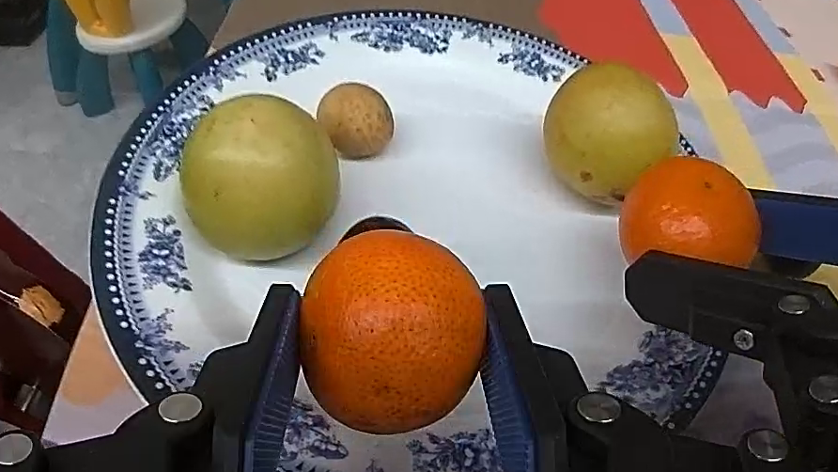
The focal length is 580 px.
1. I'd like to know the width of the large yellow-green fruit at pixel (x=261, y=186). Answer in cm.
roughly 4.6cm
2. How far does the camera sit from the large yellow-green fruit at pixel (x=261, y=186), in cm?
It's 15.4cm away.
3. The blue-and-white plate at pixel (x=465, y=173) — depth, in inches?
About 8.2in from the camera.
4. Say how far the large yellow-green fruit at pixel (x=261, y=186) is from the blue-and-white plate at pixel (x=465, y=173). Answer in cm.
Approximately 8.2cm.
